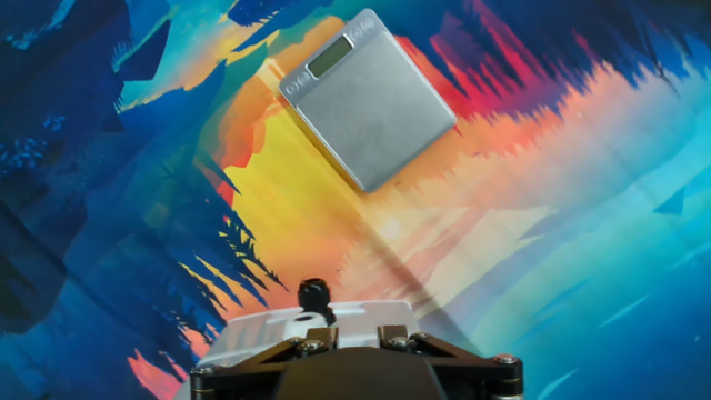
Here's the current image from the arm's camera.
The camera is separated from the spot at [171, 366] by 48.2 centimetres.
Along the camera's viewing axis, the spot at [259, 196] is 46.7 centimetres out.
In camera coordinates, the spot at [666, 375] has a depth of 51.1 centimetres.
